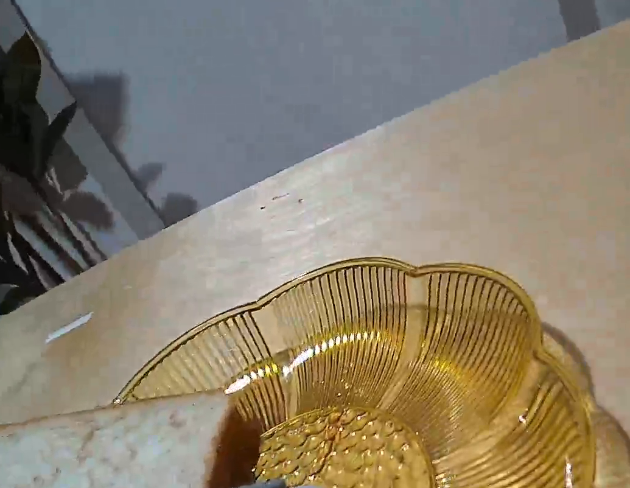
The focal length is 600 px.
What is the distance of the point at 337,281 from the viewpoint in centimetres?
25.7

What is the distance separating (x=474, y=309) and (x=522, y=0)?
1.501m

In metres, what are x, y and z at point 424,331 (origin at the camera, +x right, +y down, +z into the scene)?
(0.040, 0.033, 0.226)

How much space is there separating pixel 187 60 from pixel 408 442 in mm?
1712

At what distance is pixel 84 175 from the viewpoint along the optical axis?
172.0 centimetres

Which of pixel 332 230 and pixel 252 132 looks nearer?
pixel 332 230

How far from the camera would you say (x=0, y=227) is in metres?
1.505

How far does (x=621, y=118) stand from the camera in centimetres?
32.2

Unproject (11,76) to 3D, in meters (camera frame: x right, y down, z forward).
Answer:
(-0.730, -0.403, 1.537)

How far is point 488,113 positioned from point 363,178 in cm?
10.0

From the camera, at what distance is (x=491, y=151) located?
0.366 metres

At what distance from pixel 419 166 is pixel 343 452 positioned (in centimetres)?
23.2

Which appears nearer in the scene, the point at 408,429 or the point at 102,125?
the point at 408,429

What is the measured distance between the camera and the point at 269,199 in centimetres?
47.9

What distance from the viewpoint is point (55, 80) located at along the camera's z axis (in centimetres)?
176.1

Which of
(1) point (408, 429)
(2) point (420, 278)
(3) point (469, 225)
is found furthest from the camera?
(3) point (469, 225)

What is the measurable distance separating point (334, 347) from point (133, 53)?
1691 mm

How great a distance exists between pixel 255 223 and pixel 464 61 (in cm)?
126.9

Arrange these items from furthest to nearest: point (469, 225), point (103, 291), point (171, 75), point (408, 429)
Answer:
point (171, 75), point (103, 291), point (469, 225), point (408, 429)

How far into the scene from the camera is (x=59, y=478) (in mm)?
228

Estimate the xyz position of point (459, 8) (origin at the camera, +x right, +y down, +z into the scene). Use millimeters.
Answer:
(344, -601, 1495)

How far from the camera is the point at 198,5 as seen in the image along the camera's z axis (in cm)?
170.2

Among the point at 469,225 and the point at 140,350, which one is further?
the point at 140,350
